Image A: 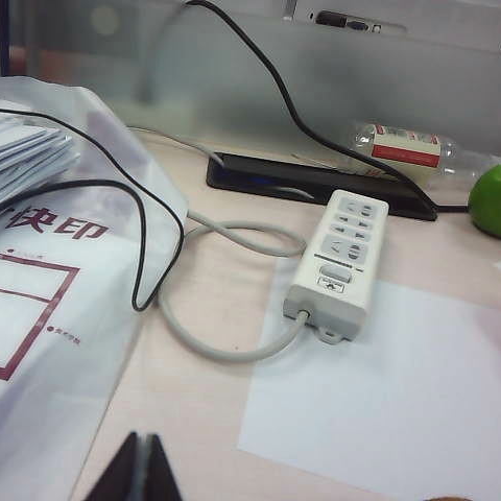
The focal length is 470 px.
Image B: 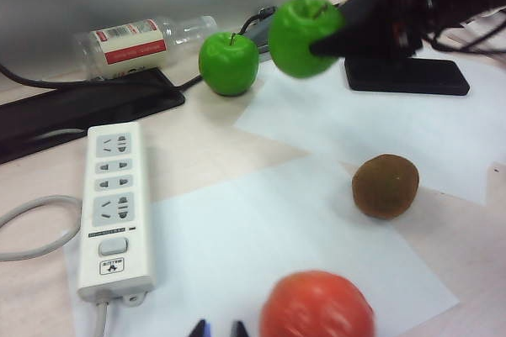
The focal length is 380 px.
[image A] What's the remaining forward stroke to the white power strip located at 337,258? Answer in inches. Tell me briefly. The white power strip located at 337,258: 10.2 inches.
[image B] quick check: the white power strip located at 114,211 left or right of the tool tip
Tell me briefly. My answer: left.
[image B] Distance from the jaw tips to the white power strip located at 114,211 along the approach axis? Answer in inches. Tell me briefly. 8.4 inches forward.
